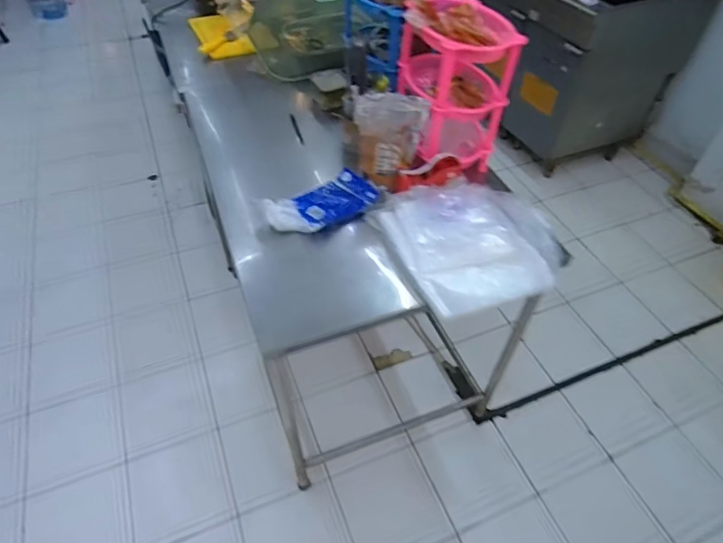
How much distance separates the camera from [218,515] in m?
1.468

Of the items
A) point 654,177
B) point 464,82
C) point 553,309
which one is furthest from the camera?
point 654,177

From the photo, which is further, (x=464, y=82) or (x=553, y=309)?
(x=553, y=309)

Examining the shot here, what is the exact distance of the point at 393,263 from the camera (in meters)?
1.019

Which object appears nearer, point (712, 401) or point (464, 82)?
point (464, 82)

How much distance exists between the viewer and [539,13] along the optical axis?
1.994 meters

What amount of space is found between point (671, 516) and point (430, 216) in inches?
50.68

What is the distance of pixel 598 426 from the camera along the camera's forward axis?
1.701m

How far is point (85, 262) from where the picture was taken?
2105 millimetres

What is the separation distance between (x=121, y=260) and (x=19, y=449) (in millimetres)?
866

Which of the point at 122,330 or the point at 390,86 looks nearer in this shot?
the point at 390,86

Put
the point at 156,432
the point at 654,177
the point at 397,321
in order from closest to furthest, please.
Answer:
the point at 156,432 → the point at 397,321 → the point at 654,177

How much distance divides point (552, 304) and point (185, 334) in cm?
157.6

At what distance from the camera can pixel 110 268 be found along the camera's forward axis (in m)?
2.132

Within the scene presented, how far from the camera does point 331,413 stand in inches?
67.01

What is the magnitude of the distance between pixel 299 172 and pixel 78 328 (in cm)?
114.8

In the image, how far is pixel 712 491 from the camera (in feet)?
5.097

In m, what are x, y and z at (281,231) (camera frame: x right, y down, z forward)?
(-0.176, -0.088, 1.050)

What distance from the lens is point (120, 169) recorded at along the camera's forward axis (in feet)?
8.154

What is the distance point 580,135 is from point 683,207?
623 mm

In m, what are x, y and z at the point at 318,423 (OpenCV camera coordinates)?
(-0.151, 0.533, 1.671)

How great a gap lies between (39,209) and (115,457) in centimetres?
127.1

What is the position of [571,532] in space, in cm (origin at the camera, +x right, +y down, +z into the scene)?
(64.4, 80.1, 145.7)
